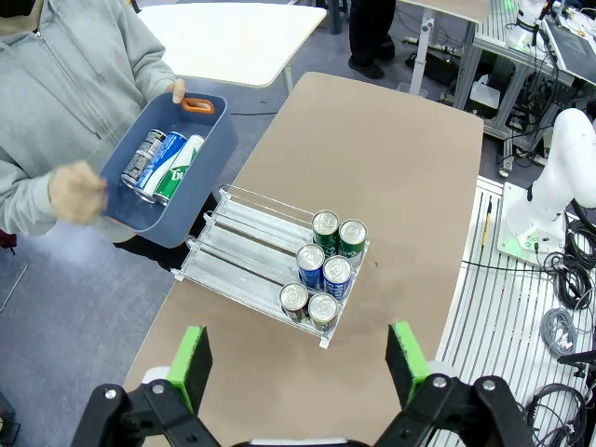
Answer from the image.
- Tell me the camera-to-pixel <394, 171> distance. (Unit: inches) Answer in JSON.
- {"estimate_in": 32.5}
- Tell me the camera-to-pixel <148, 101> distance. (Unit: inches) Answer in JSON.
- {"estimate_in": 26.8}
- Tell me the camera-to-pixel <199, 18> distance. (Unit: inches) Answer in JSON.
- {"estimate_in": 52.6}
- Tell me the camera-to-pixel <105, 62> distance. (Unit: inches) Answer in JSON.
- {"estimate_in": 21.5}
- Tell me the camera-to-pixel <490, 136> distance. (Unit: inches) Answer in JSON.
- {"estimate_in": 77.5}
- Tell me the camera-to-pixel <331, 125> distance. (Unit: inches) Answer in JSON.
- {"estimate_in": 35.9}
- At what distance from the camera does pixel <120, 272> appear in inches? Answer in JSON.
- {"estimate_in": 68.8}
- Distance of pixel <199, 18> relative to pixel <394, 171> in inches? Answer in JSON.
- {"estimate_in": 48.3}
